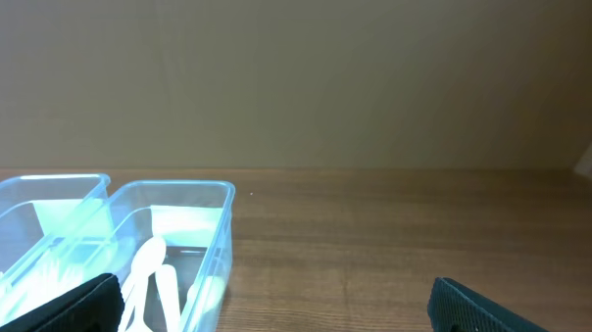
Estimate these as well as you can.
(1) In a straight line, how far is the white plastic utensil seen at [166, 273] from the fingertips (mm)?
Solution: 288 mm away.
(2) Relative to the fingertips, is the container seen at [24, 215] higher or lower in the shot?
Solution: The container seen at [24, 215] is higher in the shot.
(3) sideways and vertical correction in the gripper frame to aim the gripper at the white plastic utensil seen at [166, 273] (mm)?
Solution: Shift 121 mm to the left and 171 mm down.
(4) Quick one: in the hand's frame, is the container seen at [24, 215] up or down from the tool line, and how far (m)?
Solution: The gripper's vertical error to the container seen at [24, 215], expressed in its own frame, is 0.139 m down.
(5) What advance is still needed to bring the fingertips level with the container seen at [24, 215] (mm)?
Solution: About 263 mm along the axis.
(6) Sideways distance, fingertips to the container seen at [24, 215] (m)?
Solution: Best guess: 0.315 m to the left.
